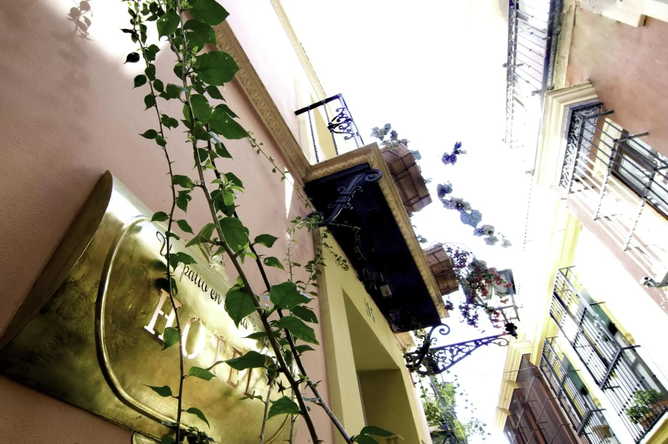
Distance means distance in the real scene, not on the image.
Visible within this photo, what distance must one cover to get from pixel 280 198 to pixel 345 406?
1.26 metres

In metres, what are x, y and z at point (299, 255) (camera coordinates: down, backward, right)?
(0.21, -2.46, -0.22)

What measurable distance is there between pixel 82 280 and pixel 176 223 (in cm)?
61

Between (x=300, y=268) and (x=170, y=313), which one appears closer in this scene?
(x=170, y=313)

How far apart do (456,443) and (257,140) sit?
4344 mm

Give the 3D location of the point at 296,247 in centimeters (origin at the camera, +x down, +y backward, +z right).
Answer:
(16, -244, -24)

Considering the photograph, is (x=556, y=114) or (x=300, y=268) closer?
(x=300, y=268)

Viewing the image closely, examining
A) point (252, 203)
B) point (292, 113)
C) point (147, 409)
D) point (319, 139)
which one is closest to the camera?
point (147, 409)

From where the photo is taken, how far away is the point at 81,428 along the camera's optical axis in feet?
2.60

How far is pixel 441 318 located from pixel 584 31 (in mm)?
4238

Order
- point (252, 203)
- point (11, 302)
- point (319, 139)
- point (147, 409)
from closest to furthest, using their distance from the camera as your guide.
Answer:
point (11, 302) < point (147, 409) < point (252, 203) < point (319, 139)

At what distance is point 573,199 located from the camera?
20.6 ft

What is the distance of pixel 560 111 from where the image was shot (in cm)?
575

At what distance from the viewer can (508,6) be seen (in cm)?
655

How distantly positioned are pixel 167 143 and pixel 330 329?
1449 mm

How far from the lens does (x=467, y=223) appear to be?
4.52 meters

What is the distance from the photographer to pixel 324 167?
9.66ft

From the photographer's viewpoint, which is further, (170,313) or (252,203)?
(252,203)

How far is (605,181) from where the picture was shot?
482 cm

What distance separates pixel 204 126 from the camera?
3.19 feet

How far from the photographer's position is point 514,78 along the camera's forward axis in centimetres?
682

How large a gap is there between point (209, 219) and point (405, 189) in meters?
2.63

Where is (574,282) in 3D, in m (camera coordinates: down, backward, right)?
(1.33, -8.55, 5.25)
